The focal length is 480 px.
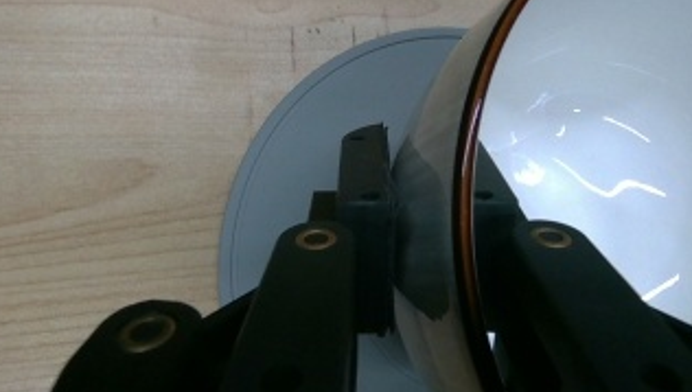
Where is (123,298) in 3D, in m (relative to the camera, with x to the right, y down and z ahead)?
(-0.064, 0.030, 0.142)

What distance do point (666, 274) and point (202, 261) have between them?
0.15 m

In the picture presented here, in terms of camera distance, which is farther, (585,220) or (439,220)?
(585,220)

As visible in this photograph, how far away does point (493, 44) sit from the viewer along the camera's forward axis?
0.281ft

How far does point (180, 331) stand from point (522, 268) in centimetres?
4.9

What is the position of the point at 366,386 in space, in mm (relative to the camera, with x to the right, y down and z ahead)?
(7, 57, 144)

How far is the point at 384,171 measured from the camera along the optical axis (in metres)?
0.10

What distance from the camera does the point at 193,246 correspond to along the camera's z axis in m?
0.15

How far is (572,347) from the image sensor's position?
56 millimetres

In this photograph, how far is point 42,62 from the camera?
5.76 inches

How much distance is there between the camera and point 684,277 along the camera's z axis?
0.16 metres

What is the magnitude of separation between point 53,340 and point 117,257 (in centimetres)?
2.7

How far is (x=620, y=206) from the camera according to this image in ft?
0.53

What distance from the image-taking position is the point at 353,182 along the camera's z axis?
0.09 metres

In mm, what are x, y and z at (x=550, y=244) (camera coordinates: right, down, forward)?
(33, 8, 75)

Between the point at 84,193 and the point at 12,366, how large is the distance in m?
0.05

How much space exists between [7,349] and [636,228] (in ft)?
0.65

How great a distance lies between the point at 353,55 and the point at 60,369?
127 mm

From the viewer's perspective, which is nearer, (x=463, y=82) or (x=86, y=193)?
(x=463, y=82)

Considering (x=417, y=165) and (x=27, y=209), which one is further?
(x=27, y=209)

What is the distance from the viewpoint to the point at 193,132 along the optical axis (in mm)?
151
